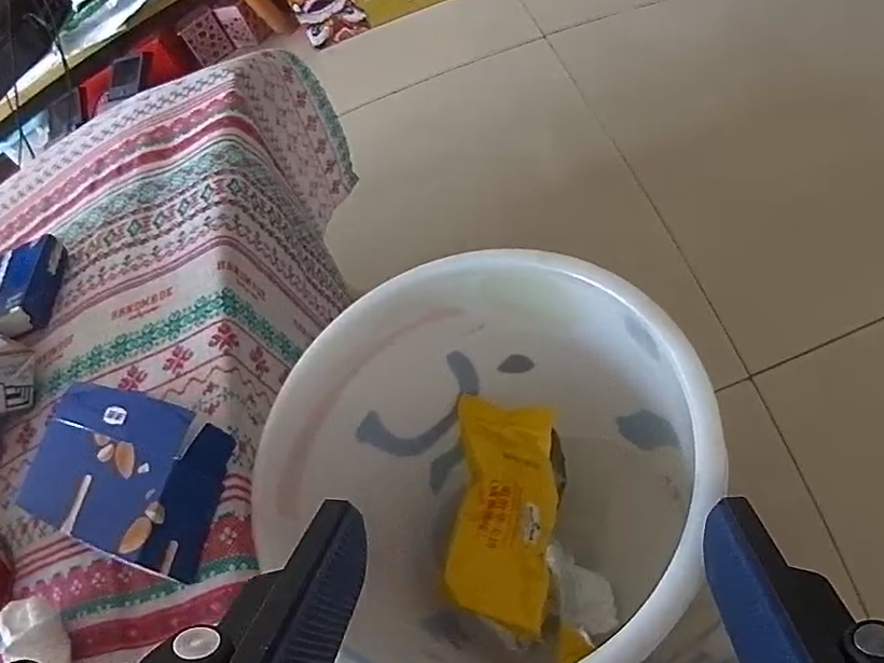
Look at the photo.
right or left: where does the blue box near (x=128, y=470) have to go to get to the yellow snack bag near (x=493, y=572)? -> right
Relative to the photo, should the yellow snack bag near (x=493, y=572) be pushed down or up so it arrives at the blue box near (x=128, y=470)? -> up
